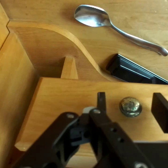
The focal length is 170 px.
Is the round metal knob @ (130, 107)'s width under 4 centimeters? yes
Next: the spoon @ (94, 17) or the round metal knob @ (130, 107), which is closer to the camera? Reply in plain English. Looks like the round metal knob.
